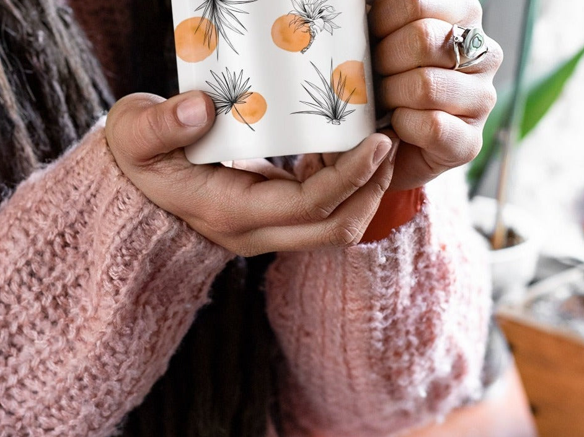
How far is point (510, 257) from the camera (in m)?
1.09
